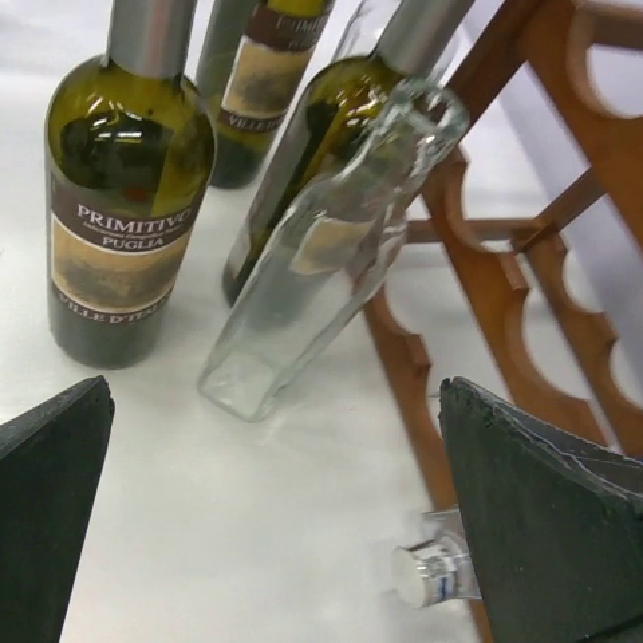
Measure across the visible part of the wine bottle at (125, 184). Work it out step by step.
Actual span: about 6.8 cm
Endpoints: (47, 184), (206, 184)
Span in the image = 206 - 47 = 159 px
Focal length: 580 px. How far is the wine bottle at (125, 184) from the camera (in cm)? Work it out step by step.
Depth = focal length * actual span / span in the image = 580 * 6.8 / 159 = 24.8 cm
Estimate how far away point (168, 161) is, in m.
0.236
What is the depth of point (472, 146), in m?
0.650
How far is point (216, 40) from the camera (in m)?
0.394
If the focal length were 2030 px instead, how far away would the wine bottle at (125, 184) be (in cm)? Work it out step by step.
Depth = focal length * actual span / span in the image = 2030 * 6.8 / 159 = 86.8 cm
